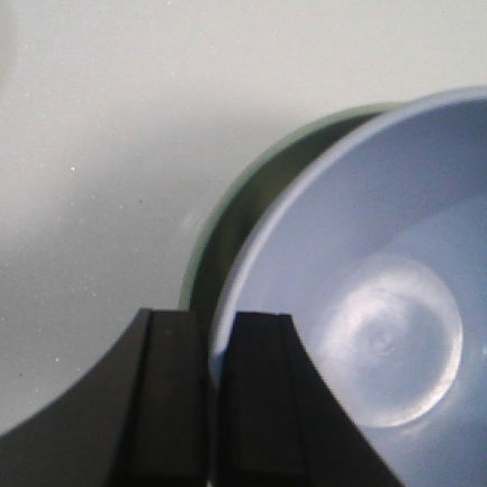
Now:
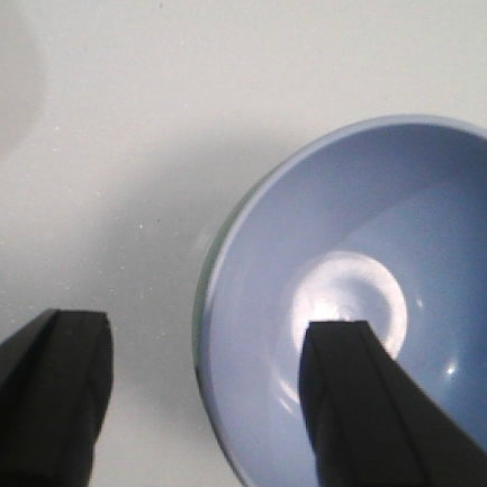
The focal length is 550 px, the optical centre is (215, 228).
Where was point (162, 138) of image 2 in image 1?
[146, 109]
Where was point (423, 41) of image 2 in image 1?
[435, 8]
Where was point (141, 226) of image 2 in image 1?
[121, 206]
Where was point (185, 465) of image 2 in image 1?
hidden
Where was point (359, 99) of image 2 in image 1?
[364, 71]
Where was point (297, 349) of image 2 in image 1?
hidden
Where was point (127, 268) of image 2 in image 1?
[105, 252]
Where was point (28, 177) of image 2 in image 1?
out of view
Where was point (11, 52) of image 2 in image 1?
out of view
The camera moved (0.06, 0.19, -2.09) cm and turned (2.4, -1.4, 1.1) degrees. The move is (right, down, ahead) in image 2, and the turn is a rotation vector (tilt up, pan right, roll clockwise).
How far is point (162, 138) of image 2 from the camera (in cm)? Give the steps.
Match in image 1: (146, 109)
Lens distortion: small
Corrected for the turn = (146, 109) rotated by (-2.4, 1.4, -1.1) degrees = (158, 134)
Disparity in x = 158 - 162 = -4 px, too small to triangulate
Depth ≈ 23.1 cm
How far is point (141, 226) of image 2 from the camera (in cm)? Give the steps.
Match in image 1: (121, 206)
Lens distortion: small
Corrected for the turn = (121, 206) rotated by (-2.4, 1.4, -1.1) degrees = (135, 231)
Disparity in x = 135 - 141 = -6 px, too small to triangulate
Depth ≈ 22.8 cm
